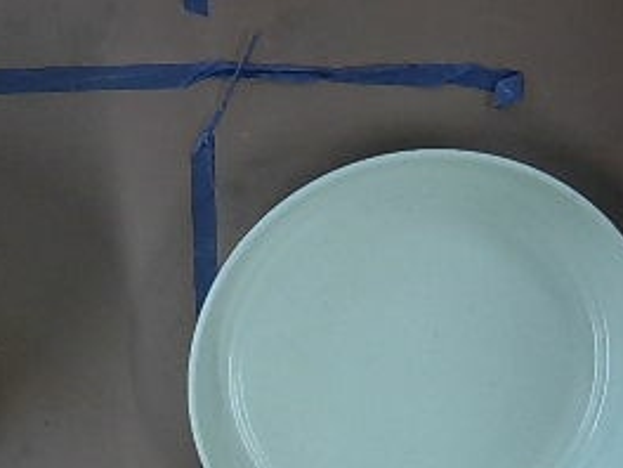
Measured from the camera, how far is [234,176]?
1.501 feet

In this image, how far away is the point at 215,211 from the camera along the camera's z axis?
460 millimetres

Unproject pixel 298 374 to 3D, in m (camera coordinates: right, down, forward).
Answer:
(-0.006, 0.060, 0.465)

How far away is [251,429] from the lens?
1.530 feet

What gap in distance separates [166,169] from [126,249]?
39 mm

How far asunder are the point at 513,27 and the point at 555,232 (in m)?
0.086

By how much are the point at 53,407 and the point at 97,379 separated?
24mm

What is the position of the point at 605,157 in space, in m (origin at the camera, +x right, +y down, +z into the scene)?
(0.123, -0.032, 0.466)

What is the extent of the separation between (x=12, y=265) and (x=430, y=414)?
7.53 inches

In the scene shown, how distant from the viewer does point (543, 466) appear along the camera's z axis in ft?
1.579

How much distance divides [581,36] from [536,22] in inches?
0.77

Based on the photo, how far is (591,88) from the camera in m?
0.460

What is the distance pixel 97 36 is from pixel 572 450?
0.268m

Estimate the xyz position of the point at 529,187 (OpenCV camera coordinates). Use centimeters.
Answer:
(8.8, -1.8, 44.5)

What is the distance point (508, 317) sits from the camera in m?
0.469

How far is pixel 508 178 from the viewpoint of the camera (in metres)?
0.444

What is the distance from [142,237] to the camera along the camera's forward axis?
0.460m

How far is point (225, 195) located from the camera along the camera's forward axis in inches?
18.07
